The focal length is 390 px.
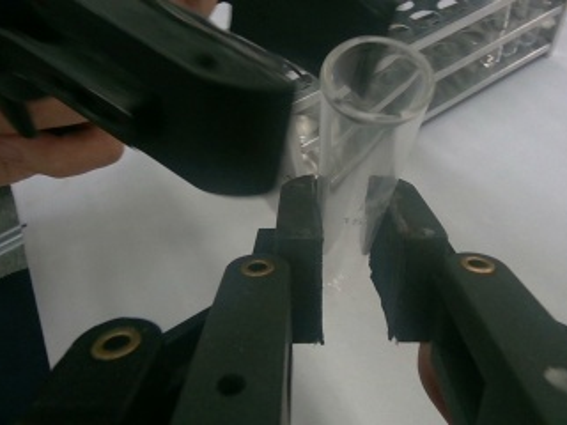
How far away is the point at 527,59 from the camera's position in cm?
28.2

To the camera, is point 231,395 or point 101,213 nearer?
point 231,395

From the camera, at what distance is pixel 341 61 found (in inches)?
2.75

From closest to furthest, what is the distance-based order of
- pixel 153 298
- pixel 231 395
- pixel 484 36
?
pixel 231 395
pixel 153 298
pixel 484 36

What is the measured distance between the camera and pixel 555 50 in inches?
11.66

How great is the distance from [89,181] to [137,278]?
10.5cm

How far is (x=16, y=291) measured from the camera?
0.291 m

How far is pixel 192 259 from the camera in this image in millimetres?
240

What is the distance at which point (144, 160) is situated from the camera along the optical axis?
0.997ft

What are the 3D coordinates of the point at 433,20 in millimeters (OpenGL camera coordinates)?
(90, 116, -223)

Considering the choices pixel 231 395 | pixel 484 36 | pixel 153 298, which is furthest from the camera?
pixel 484 36

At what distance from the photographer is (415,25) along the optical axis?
0.732 ft

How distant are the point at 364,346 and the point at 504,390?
0.478 feet

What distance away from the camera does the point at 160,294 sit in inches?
9.01

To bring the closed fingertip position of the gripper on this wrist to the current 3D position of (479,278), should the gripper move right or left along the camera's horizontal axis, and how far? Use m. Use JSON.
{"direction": "right", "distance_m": 0.017}

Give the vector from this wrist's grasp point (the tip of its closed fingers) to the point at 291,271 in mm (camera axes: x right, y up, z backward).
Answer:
(-17, -6, 33)

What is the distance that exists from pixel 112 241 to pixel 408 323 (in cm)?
22.6

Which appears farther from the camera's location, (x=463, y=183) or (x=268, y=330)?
(x=463, y=183)

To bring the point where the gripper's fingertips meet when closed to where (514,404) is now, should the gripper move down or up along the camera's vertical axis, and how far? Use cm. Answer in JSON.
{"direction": "down", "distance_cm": 1.8}

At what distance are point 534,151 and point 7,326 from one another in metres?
0.368

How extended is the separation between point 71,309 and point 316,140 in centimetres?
17.3

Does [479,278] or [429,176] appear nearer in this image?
[479,278]

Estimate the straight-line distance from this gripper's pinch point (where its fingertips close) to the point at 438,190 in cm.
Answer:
14.9

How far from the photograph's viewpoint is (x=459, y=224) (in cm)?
21.8

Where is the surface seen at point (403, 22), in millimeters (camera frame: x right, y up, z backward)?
(73, 115, -227)

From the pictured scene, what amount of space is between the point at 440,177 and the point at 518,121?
0.258ft

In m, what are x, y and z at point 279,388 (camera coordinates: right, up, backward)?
(0.000, -0.022, -0.048)
